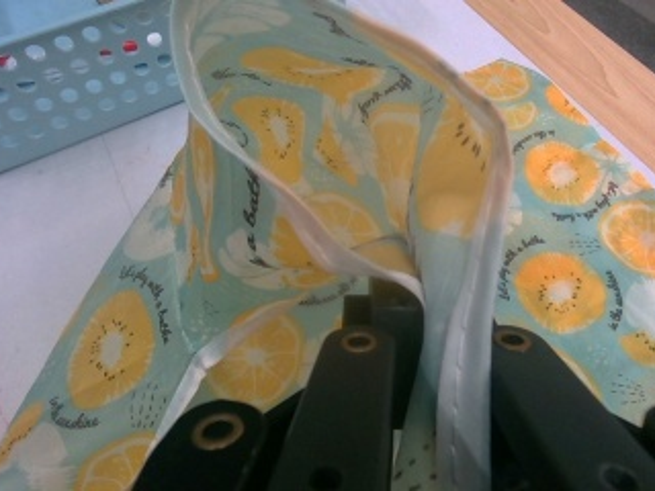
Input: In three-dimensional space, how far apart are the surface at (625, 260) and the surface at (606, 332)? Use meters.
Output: 0.047
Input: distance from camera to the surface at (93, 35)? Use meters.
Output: 0.256
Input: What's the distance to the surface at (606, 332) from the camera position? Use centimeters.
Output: 22.2
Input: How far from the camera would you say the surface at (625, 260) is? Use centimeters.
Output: 23.9
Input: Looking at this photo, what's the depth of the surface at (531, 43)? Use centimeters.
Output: 35.9
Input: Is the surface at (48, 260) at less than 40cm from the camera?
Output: yes
